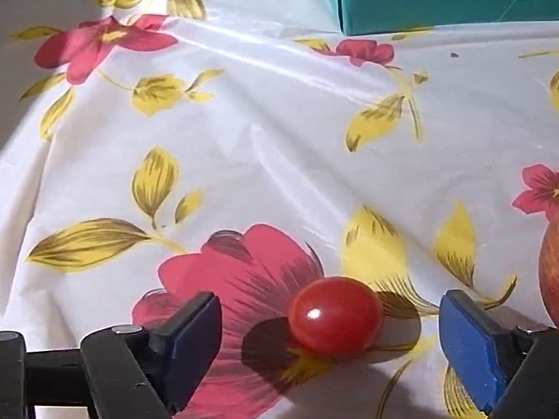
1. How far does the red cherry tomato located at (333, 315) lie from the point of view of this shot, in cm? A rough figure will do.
About 15 centimeters
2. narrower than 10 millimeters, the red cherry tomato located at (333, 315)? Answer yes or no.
No
